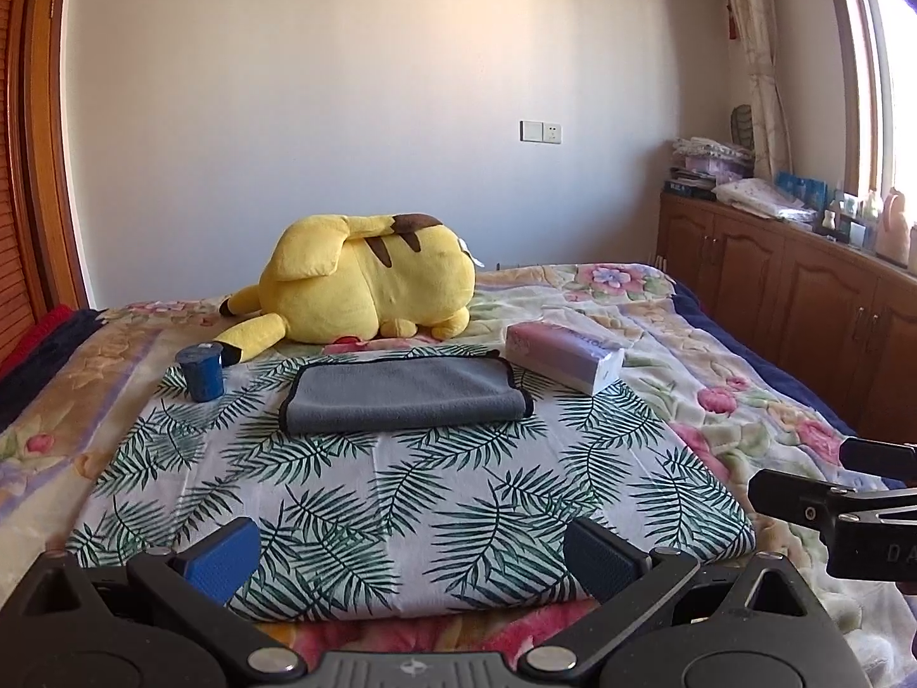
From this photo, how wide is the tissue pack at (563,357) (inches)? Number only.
3

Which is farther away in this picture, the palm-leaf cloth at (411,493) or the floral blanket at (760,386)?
floral blanket

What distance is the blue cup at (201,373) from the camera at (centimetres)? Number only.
58

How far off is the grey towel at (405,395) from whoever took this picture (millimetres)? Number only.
589

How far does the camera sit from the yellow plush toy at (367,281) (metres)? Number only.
0.79

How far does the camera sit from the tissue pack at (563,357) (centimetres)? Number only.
62

